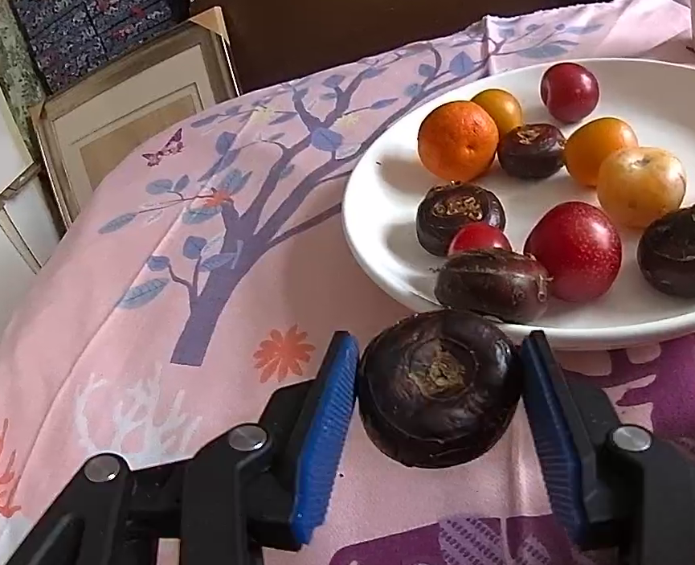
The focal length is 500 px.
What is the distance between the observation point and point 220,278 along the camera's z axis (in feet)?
1.005

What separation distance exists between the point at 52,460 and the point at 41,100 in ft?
4.617

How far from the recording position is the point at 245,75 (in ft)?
3.647

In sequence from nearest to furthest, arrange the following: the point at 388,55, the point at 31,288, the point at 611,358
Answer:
1. the point at 611,358
2. the point at 31,288
3. the point at 388,55

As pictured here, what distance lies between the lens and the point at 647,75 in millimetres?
269

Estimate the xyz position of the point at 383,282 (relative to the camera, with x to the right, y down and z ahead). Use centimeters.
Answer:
(1.4, 0.0, 19.6)

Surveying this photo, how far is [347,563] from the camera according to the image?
15.2cm

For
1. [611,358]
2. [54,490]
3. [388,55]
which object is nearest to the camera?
[611,358]

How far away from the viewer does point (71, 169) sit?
121.1 centimetres

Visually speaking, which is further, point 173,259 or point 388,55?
point 388,55

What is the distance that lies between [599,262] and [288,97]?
42.8 cm

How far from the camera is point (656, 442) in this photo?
0.071 meters

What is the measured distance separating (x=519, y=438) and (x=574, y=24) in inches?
18.59

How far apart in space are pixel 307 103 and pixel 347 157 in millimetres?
146

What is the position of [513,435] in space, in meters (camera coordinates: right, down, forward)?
(0.058, 0.056, 0.166)

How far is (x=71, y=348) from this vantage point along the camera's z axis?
11.72 inches

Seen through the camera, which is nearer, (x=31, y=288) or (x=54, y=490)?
(x=54, y=490)

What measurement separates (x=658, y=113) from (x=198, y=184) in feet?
1.261

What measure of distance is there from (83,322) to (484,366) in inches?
11.87

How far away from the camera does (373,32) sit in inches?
40.67

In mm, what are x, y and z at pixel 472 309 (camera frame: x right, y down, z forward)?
(41, 9, 159)

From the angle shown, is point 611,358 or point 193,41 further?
point 193,41

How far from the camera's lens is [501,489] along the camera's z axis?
6.02 inches
